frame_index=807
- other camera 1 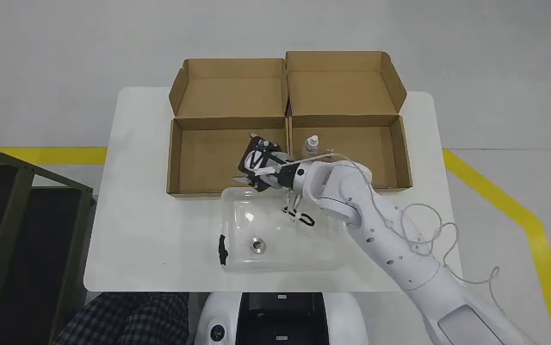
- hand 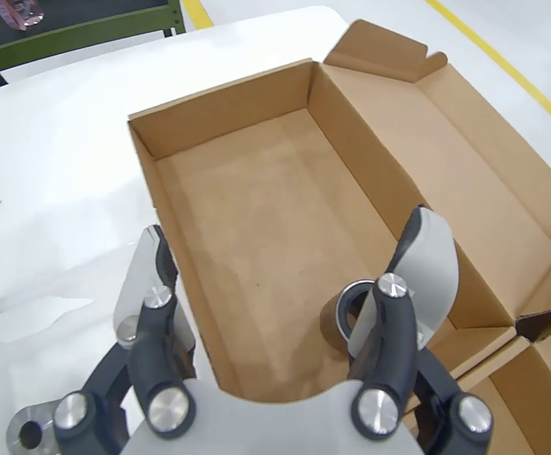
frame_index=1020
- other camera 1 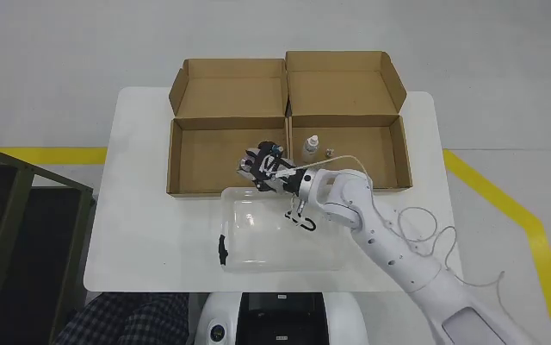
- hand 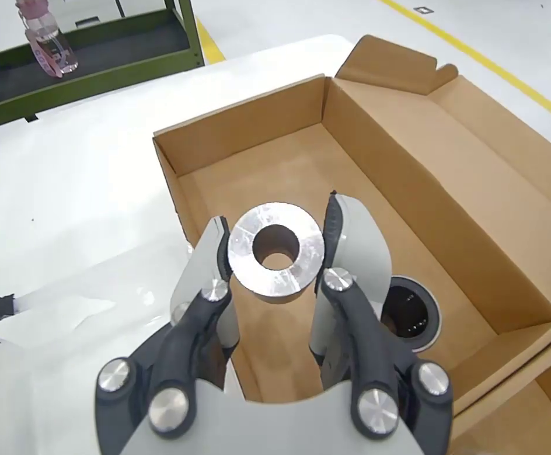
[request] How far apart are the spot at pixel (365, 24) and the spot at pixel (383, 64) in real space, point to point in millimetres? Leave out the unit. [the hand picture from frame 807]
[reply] 72
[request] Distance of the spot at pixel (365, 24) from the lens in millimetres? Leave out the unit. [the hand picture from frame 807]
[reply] 282
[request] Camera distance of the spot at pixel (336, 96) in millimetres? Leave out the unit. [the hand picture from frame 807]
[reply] 291
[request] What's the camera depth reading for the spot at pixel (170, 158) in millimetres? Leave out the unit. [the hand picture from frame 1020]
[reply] 311
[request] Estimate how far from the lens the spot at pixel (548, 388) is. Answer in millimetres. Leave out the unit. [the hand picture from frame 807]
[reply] 185
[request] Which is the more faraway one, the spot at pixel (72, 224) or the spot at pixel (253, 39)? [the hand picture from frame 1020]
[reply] spot at pixel (253, 39)
